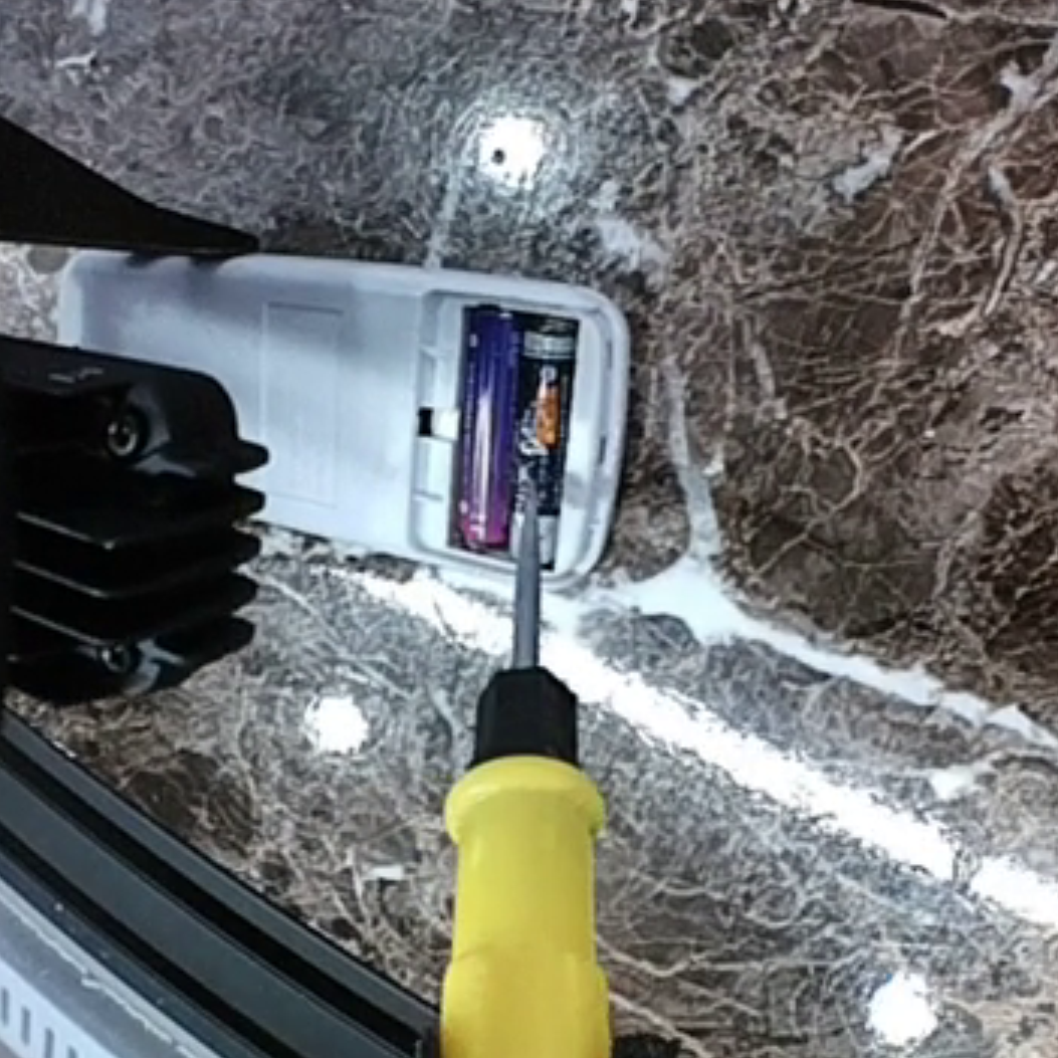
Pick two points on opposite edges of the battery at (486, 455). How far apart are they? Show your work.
True span ≈ 4.3 cm
Edges: (481, 550), (495, 310)
Span in the image = √((495 - 481)² + (550 - 310)²) = 240 px
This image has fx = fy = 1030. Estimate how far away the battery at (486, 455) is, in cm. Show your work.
Distance = focal length × true span / span in the image = 1030 × 4.3 / 240 = 18.5 cm
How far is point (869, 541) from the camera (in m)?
0.172
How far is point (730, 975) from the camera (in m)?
0.193
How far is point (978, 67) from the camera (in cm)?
15.1
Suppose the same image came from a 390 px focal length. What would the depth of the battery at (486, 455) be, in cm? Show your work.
Distance = focal length × true span / span in the image = 390 × 4.3 / 240 = 7.0 cm
